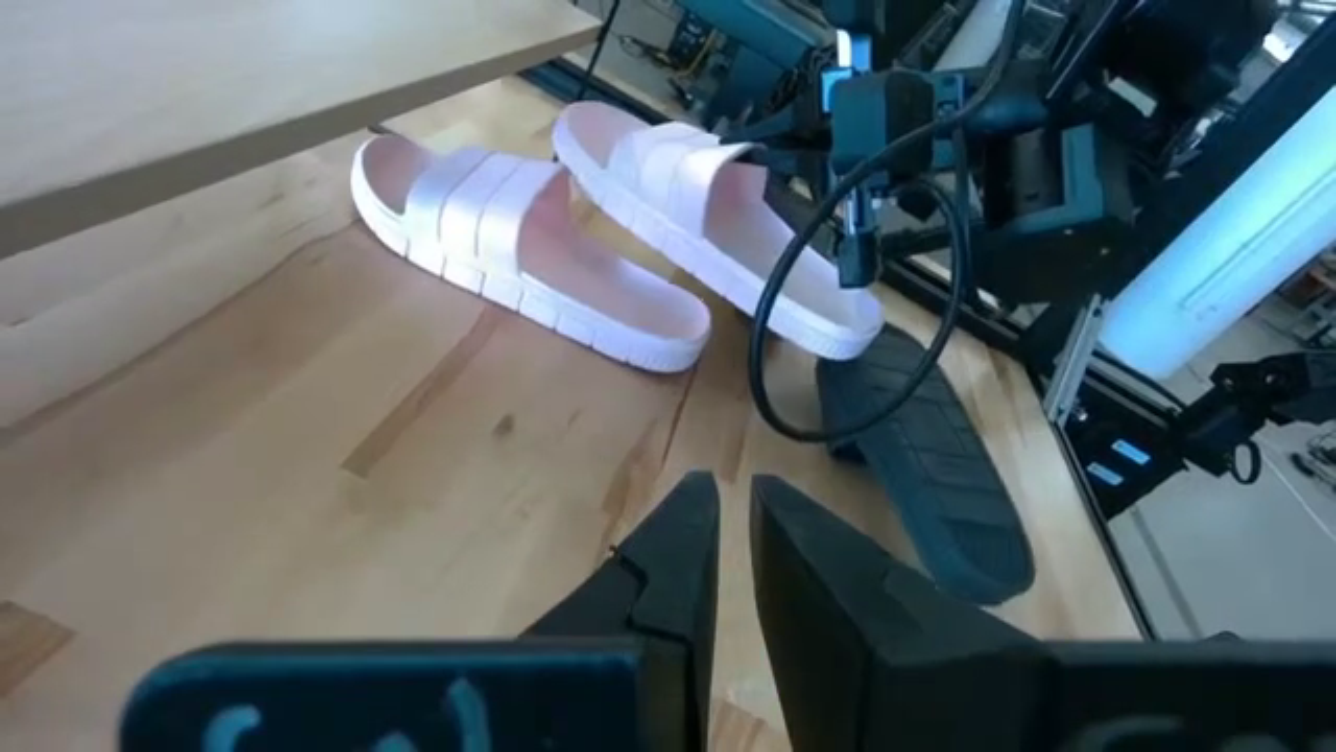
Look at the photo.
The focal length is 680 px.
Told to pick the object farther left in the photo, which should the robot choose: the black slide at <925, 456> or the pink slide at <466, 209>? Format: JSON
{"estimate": "the pink slide"}

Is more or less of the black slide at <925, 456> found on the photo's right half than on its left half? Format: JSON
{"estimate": "more"}

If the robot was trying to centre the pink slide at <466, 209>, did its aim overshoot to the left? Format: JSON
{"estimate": "no"}

